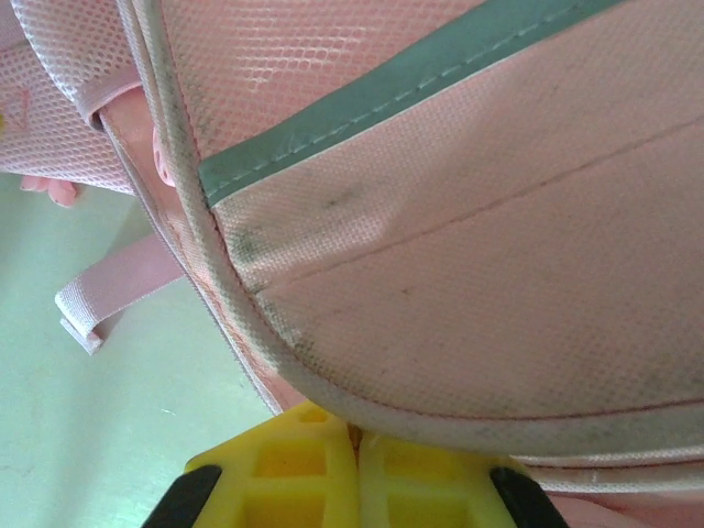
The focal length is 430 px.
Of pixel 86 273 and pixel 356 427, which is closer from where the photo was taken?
pixel 356 427

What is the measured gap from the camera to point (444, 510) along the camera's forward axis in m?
0.060

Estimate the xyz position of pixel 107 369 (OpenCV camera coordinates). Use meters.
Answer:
(-0.129, 0.056, 0.228)

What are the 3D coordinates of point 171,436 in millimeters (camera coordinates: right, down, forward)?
(-94, 90, 225)

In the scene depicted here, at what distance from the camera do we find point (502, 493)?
58mm

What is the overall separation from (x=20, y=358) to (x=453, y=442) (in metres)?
0.266

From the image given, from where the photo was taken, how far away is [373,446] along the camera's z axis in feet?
0.228

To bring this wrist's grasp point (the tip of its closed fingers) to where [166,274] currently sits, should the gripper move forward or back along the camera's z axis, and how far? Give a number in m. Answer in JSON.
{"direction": "forward", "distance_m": 0.122}

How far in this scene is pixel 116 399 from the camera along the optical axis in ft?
0.752

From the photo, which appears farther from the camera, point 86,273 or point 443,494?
point 86,273

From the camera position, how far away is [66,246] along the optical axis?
0.225 metres

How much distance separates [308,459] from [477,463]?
0.089 feet

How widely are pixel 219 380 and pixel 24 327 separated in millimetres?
117

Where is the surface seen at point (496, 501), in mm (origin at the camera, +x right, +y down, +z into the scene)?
(19, 31, 56)

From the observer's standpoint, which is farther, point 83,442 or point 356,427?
point 83,442

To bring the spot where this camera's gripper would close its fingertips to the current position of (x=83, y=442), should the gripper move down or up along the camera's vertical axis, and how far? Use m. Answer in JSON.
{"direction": "down", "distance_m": 0.065}

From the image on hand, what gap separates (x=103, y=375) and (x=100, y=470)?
5.5 centimetres

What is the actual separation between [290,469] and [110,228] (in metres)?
0.193

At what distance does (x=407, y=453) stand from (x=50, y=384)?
24.4 cm

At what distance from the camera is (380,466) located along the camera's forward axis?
64mm

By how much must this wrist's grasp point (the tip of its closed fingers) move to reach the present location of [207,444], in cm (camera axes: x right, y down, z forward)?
(-7.5, 6.0, 12.8)

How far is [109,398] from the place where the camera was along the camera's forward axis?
23.0 cm

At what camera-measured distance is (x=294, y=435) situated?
0.241 ft

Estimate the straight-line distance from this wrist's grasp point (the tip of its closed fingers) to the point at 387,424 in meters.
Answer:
0.027

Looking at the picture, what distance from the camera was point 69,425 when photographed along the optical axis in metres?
0.237
